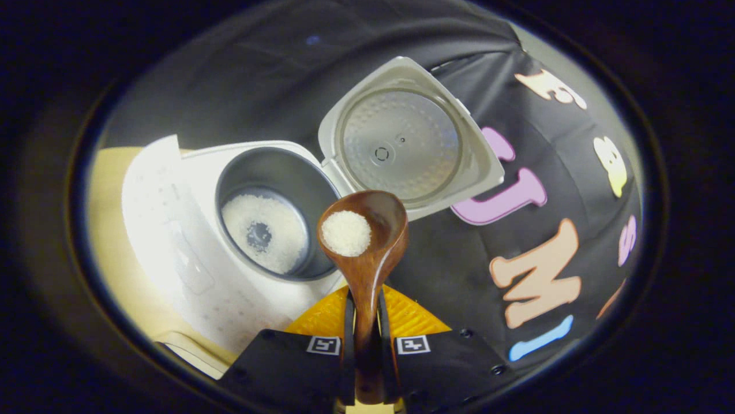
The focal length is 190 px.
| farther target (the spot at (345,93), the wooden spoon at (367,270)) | the spot at (345,93) |
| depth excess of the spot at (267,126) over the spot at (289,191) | 18.5 cm |
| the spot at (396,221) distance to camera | 14.0 cm |
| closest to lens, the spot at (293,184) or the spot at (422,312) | the spot at (422,312) |
